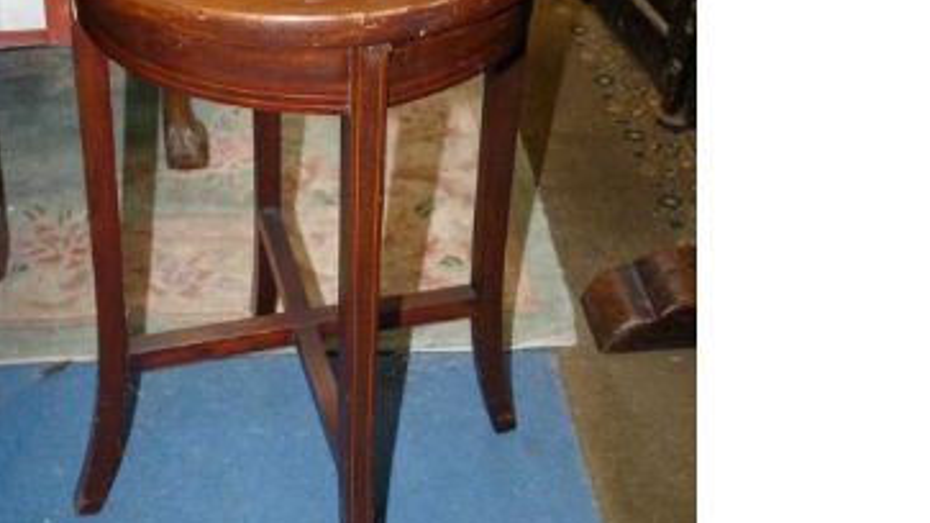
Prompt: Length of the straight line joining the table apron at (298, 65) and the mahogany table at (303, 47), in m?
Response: roughly 0.025 m

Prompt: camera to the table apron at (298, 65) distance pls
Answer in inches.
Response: Looks like 55.7 in.

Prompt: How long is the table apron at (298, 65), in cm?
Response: Approximately 34.1 cm.

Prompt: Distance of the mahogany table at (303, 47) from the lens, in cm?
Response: 139.2 cm, roughly.

